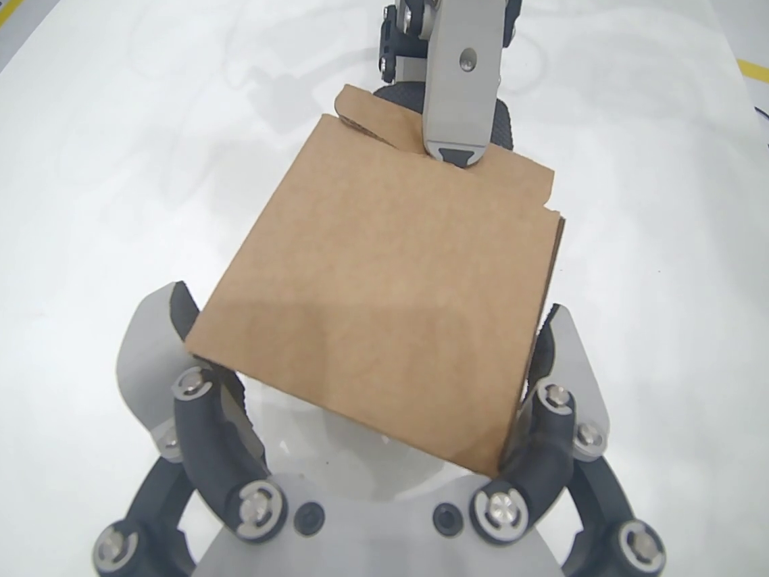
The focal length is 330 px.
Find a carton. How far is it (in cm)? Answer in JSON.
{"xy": [383, 292], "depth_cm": 9.0}
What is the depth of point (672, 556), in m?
0.136
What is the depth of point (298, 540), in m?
0.054
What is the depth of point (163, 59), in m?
0.214
